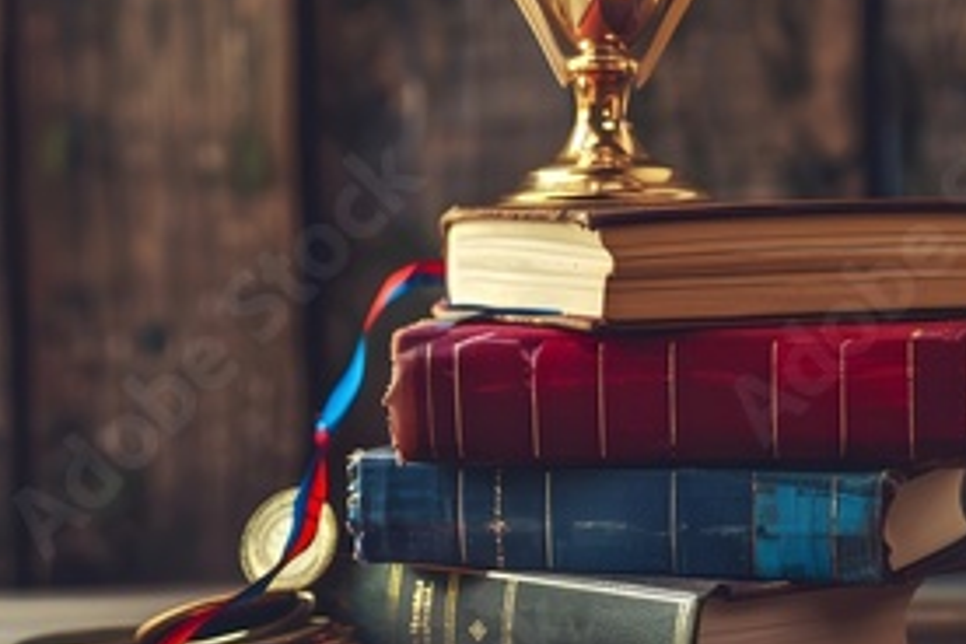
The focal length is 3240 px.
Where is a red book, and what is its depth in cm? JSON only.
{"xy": [694, 397], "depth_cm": 113.6}
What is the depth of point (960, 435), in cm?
111.8
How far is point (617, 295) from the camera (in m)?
1.137
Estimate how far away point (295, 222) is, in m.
1.413
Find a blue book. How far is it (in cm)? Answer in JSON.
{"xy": [663, 519], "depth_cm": 113.4}
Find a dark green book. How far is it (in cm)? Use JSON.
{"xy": [635, 642], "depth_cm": 111.0}
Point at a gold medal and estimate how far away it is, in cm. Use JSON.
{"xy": [274, 540], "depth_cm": 127.6}
